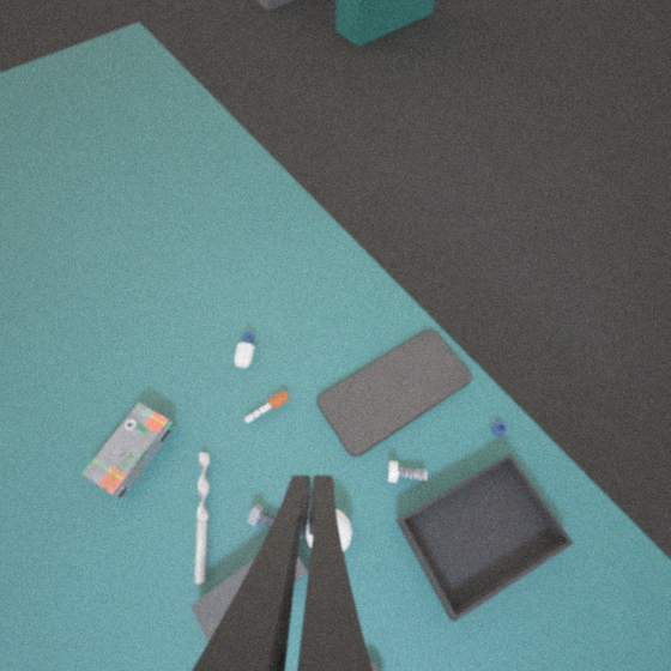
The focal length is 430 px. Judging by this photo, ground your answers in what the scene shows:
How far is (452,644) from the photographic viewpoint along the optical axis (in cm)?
35.9

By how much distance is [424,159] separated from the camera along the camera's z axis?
4.990 ft

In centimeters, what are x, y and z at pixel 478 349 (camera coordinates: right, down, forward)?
(38.9, 3.7, 117.0)

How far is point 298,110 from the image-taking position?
1.663m

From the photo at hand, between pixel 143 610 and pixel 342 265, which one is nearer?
pixel 143 610

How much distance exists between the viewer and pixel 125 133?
0.673 metres

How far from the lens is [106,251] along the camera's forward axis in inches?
22.20

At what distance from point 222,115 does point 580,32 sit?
197.2 cm

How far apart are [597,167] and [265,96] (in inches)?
49.51

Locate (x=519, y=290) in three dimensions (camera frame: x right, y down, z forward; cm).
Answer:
(53.6, -13.1, 125.6)

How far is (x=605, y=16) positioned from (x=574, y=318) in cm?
165.2

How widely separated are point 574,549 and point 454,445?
0.442ft

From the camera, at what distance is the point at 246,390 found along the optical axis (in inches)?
18.46

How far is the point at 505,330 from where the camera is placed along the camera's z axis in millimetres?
1196

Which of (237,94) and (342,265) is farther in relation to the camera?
(237,94)

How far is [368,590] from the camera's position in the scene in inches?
14.90

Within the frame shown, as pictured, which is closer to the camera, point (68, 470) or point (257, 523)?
point (257, 523)
